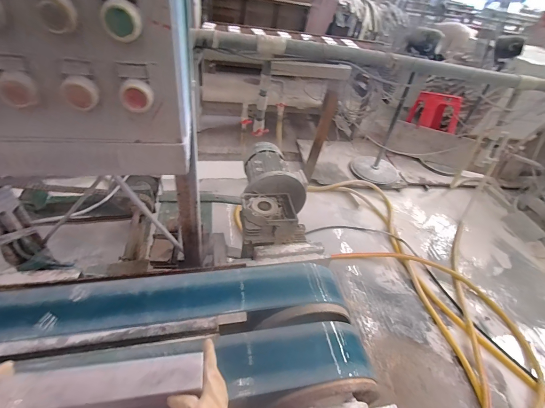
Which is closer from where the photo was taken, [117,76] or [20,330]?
[117,76]

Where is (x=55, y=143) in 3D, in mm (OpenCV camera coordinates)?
(-244, -68, 319)

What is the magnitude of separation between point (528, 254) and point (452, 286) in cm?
68.2

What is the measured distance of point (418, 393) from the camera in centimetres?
124.0

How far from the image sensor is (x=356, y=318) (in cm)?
155.1

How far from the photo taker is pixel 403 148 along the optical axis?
2.660 meters

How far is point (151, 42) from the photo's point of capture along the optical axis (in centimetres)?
26.4

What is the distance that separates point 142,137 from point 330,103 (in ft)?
5.310

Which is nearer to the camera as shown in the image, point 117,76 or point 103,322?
point 117,76

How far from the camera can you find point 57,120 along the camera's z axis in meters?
0.297

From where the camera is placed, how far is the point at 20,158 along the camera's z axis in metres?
0.326

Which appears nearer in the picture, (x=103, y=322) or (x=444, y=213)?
(x=103, y=322)

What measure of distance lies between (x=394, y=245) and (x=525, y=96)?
4.659 feet

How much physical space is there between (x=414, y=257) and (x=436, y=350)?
544mm

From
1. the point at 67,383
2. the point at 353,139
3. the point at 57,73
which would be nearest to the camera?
the point at 57,73

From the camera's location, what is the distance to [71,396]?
15.64 inches

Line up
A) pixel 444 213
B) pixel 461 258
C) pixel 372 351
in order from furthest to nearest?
pixel 444 213 > pixel 461 258 > pixel 372 351

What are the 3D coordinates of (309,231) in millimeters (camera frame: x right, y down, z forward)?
(278, 208, 2107)

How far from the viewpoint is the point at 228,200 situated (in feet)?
4.425

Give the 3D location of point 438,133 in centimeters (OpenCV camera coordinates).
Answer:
(141.5, -60.0, 242.0)

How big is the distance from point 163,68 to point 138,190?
1.333 m

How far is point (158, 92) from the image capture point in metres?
0.297

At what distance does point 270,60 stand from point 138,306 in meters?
1.420
